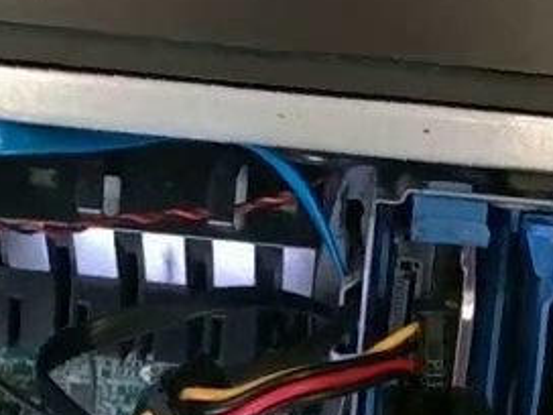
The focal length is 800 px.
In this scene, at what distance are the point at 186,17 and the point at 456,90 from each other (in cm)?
5.4

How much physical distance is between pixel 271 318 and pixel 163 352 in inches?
1.51

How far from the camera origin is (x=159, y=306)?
0.246 meters

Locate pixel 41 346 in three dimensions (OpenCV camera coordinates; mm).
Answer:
(-71, 43, 256)

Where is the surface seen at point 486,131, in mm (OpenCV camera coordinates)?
(41, -15, 153)

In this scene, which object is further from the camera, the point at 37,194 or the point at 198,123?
the point at 37,194

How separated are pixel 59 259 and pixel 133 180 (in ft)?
0.121

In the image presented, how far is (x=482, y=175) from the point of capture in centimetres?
17.2

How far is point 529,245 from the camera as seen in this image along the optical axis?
189 mm

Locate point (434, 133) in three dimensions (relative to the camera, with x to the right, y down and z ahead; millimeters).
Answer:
(31, -15, 155)

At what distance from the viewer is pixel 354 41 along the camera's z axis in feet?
0.499

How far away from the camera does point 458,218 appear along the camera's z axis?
0.167 metres

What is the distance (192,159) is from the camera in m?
0.229

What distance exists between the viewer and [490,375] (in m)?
0.217

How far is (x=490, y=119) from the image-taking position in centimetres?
15.3

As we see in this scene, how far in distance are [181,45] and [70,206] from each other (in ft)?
0.309

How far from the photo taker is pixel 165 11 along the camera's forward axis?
0.156m

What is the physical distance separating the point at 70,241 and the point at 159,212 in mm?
34
